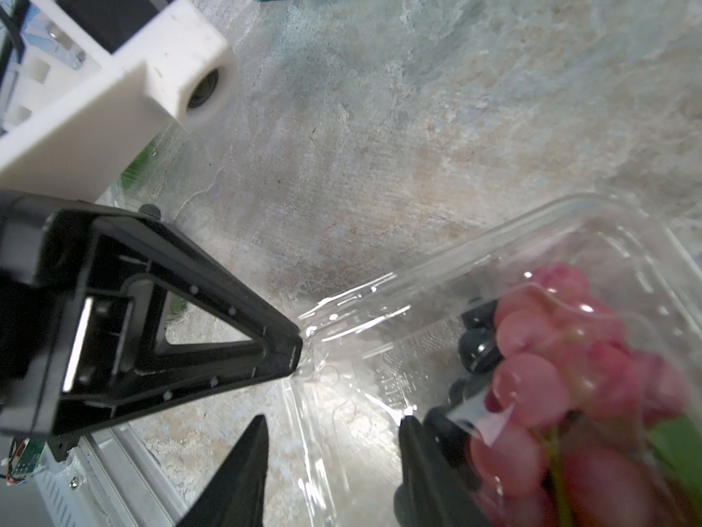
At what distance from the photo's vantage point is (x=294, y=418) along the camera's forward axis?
20.7 cm

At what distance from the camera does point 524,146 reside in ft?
0.557

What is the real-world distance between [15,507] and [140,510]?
240mm

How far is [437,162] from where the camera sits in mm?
190

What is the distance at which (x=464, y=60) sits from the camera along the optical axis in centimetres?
19.3

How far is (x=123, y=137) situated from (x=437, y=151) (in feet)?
0.537

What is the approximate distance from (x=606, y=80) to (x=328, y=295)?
193mm

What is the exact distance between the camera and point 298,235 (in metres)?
0.229

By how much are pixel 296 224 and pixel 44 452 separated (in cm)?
40.6

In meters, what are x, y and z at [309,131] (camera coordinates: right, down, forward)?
(-0.034, -0.100, 0.240)

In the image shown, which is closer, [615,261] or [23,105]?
[23,105]

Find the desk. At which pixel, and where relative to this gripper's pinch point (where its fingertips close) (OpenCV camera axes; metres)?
(440, 114), offset (0.060, -0.141, 0.099)

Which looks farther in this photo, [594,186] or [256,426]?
[594,186]

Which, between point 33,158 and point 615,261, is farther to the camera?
point 615,261

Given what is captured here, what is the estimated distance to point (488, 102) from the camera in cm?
18.2

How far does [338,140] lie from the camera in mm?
226

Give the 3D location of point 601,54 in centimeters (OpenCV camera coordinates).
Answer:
(13.3, -10.4, 16.1)

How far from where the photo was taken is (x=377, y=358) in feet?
0.617
